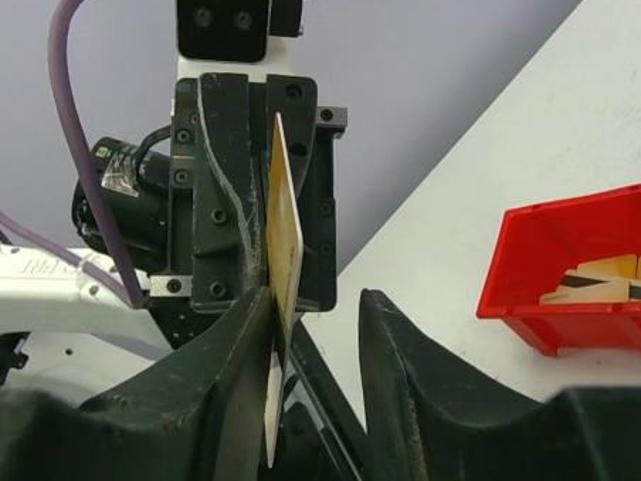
Input: Say whether the red plastic bin at (556,277) is located less than 30 cm from the camera that shot this.
Output: nope
Input: What's the z-distance of the point at (129,19) from the camera in centimeters? Just the number.
Output: 67.4
Input: Which sits closer to the camera, the point at (24,41) or the point at (336,94), in this frame?
Output: point at (24,41)
Input: Compare the point at (562,249) with the point at (4,158): which one is closer to the camera?
Output: point at (562,249)
Input: Please tell me the depth of the point at (433,56) as seen from the camera. [centimeters] Just the number.
Output: 82.6
